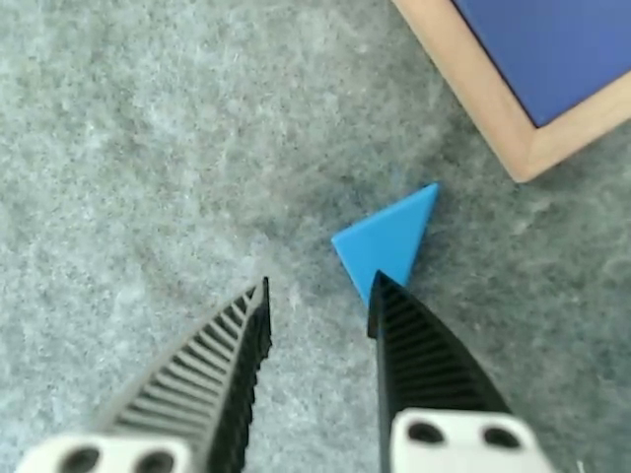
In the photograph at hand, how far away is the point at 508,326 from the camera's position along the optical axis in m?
0.14

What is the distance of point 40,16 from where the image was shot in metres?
0.15

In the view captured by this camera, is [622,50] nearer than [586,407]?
Yes

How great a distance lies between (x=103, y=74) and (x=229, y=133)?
4.8 cm

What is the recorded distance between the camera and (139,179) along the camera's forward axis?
0.15 metres

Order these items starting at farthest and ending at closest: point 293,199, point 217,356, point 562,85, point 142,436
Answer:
point 293,199 → point 562,85 → point 217,356 → point 142,436

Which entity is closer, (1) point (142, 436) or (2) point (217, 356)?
(1) point (142, 436)

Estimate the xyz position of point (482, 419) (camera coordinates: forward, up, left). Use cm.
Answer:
(7.5, -3.0, -2.8)

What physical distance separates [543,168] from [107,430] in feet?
0.39

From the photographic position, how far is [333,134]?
13.9cm

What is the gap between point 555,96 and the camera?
118mm

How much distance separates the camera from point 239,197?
0.15m

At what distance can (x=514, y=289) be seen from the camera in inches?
5.30

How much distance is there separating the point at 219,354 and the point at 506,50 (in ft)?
0.35

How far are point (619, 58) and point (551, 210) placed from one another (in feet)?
0.14

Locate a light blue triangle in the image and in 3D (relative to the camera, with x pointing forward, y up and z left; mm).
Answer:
(389,239), at (130, 0, -22)

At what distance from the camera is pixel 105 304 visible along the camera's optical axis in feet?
0.52

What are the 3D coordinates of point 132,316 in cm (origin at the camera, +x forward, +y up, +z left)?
(15.7, -2.8, 6.4)
